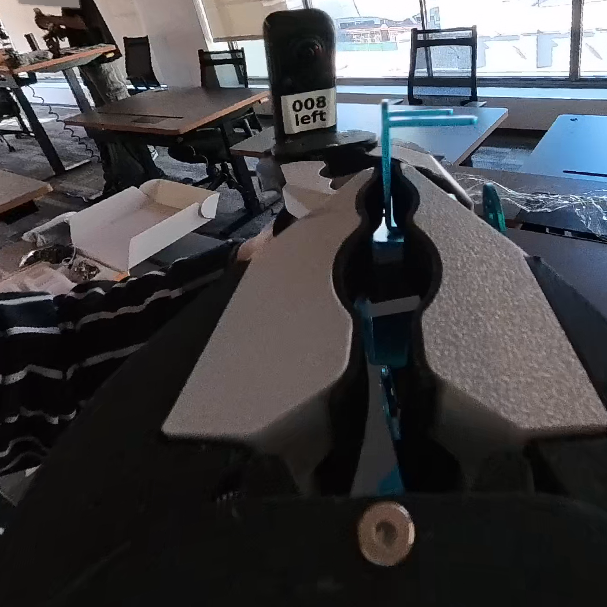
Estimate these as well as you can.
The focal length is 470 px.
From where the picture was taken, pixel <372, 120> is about 225.6 cm away.
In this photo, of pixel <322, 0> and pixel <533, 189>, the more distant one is pixel <322, 0>.
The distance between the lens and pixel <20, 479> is 52.5 cm.
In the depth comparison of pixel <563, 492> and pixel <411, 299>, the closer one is pixel <563, 492>.
